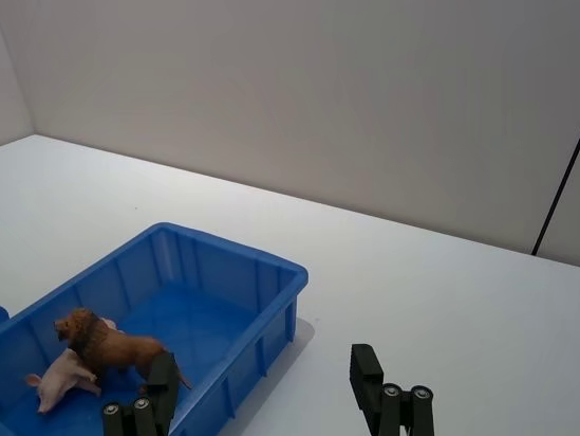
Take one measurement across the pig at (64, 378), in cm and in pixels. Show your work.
Real span ≈ 4.2 cm
Edge pixels: (36, 388), (88, 370)
Span in the image = sqrt((88 - 36)^2 + (388 - 370)^2) = 55 px
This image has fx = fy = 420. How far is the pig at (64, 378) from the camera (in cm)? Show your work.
Distance = focal length * real span / span in the image = 420 * 4.2 / 55 = 32.1 cm
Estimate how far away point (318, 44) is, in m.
0.487
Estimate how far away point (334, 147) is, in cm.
54.4
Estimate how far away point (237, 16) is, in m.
0.520
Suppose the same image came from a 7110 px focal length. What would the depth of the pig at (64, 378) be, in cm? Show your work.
Distance = focal length * real span / span in the image = 7110 * 4.2 / 55 = 542.9 cm
